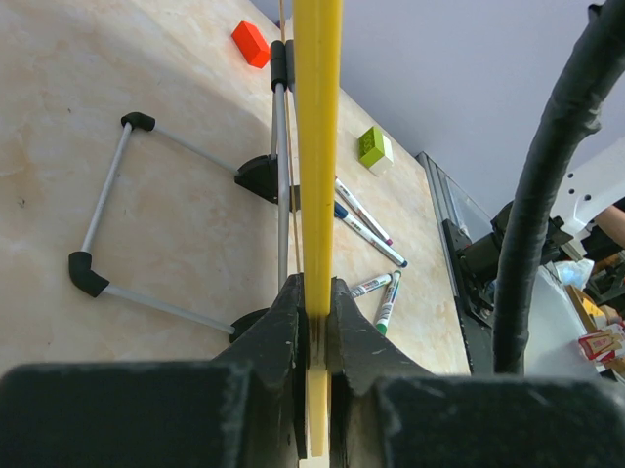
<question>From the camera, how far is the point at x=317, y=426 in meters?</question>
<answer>0.121 meters.</answer>
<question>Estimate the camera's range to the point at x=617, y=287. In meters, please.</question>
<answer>4.397 meters.</answer>
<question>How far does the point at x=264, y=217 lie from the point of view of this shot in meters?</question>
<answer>0.365 meters.</answer>
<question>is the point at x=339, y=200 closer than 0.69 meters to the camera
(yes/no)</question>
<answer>Yes.</answer>
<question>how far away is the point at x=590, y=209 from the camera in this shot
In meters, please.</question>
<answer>0.509 meters.</answer>
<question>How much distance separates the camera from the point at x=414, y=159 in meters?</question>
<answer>0.873 meters.</answer>
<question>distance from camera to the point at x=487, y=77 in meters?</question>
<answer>0.763 meters.</answer>
